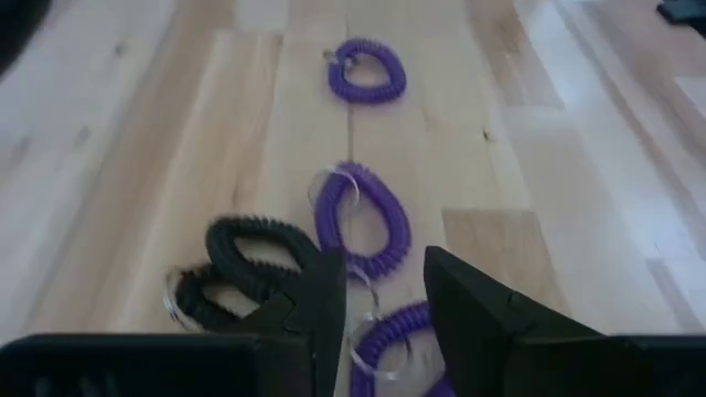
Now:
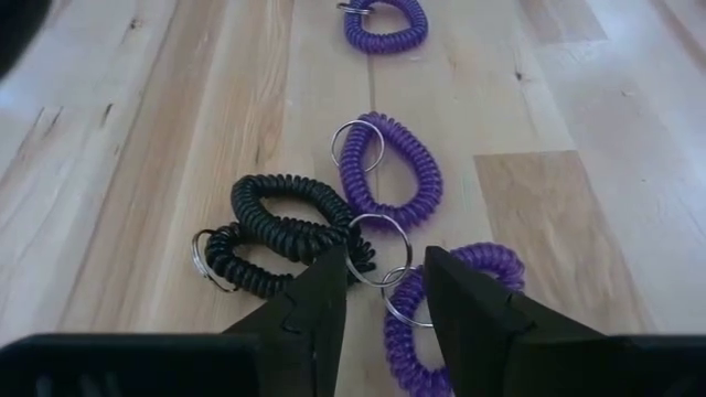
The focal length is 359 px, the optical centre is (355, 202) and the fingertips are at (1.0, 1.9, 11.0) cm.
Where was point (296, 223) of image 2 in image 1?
[269, 266]
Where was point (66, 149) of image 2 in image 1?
[36, 172]
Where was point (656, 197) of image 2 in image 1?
[601, 259]
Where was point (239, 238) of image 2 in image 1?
[211, 280]
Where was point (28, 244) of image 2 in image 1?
out of view
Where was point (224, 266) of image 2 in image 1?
[193, 306]
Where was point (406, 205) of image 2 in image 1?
[376, 255]
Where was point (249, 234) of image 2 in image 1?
[222, 274]
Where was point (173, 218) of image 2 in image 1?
[143, 255]
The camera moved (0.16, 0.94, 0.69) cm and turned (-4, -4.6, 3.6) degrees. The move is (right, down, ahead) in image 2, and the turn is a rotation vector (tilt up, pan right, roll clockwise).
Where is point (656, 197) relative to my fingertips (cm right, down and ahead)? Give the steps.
Match in image 1: (601, 259)
Lens distortion: small
Without the rotation = (601, 259) rotated by (4, 4.6, -3.6) degrees = (646, 219)
Shift in y = 219 - 197 = 22 px
Pixels from centre = 219 - 202 = 17 px
Depth = (focal length * move down - pixels from centre * move ahead) / shift = (359 * 0.94 - 17 * 0.69) / 22 = (337.46 - 11.73) / 22 = 325.73 / 22 = 14.8 cm
Right of the camera ≈ 12.6 cm
Down from the camera ≈ -0.2 cm
Offset = (right, down, depth) - fingertips = (12.6, -0.2, 14.8) - (1.0, 1.9, 11.0) = (11.6, -2.1, 3.8) cm
Is that point where the fingertips would close? no
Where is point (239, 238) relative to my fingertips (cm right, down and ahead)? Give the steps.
Match in image 1: (211, 280)
Lens distortion: small
Without the rotation = (211, 280) rotated by (4, 4.6, -3.6) degrees = (249, 260)
Shift in y = 260 - 238 = 22 px
Pixels from centre = 260 - 202 = 58 px
Depth = (focal length * move down - pixels from centre * move ahead) / shift = (359 * 0.94 - 58 * 0.69) / 22 = (337.46 - 40.02) / 22 = 297.44 / 22 = 13.5 cm
Right of the camera = (x - centre x) * depth / focal length = (239 - 355) * 13.5 / 359 = -4.4 cm
Down from the camera = (y - centre y) * depth / focal length = (238 - 202) * 13.5 / 359 = 1.4 cm
Offset = (right, down, depth) - fingertips = (-4.4, 1.4, 13.5) - (1.0, 1.9, 11.0) = (-5.4, -0.5, 2.5) cm
Is that point where the fingertips would close? no
